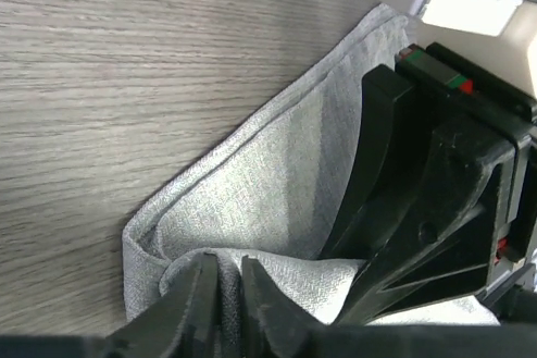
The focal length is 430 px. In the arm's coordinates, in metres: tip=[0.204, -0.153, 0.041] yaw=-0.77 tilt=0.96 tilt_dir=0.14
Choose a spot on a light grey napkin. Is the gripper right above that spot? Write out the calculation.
Light grey napkin: pixel (261, 198)
Spot straight below the gripper: (178, 247)
Gap right in the image ≈ 0.047 m
Gap up in the image ≈ 0.015 m
Image right, in the arm's axes = (cos(yaw), sin(yaw)) = (cos(-0.77), sin(-0.77)) = (0.718, -0.696)
Image up, in the arm's axes = (-sin(yaw), cos(yaw)) = (0.696, 0.718)
Move = gap right × image right + gap up × image up = 0.047 × (0.718, -0.696) + 0.015 × (0.696, 0.718) = (0.044, -0.022) m
Goal = tip + move = (0.204, -0.153) + (0.044, -0.022) = (0.248, -0.175) m
Distance to move = √(0.044² + (-0.022)²) = 0.049 m
Lined up (within 0.02 m)? 0.049 ≥ 0.02, so no
